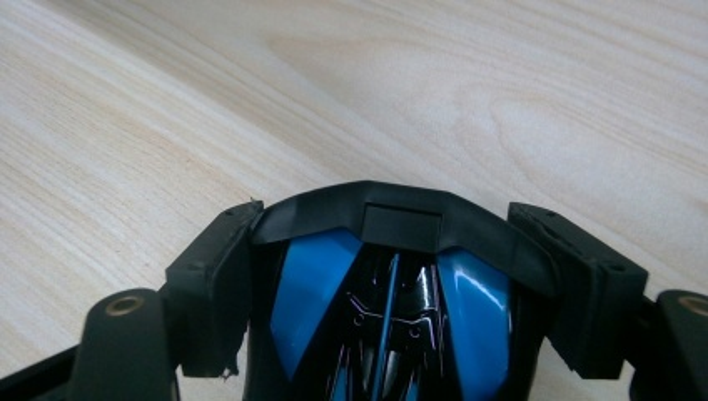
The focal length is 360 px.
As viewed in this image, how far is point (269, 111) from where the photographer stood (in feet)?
0.44

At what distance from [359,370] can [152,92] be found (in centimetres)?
12.9

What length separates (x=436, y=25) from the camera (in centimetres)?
13.7

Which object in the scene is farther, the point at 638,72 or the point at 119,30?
the point at 119,30

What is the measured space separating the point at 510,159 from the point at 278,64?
9.2cm

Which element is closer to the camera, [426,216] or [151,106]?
[426,216]

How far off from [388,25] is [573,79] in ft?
0.23

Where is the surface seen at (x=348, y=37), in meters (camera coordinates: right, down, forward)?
(-0.002, -0.063, 0.139)

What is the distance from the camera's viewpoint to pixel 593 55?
0.13 metres

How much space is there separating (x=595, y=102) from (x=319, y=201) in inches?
4.26

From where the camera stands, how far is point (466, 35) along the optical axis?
13.5cm

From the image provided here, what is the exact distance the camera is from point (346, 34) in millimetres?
140

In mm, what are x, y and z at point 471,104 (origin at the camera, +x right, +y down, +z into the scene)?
(42, -34, 129)

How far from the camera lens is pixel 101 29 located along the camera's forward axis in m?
0.15

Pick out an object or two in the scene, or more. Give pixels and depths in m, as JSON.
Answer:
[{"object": "car", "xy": [393, 318], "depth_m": 0.077}]

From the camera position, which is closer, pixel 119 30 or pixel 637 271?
pixel 637 271

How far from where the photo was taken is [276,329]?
7.6cm

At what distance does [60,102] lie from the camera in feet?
0.47
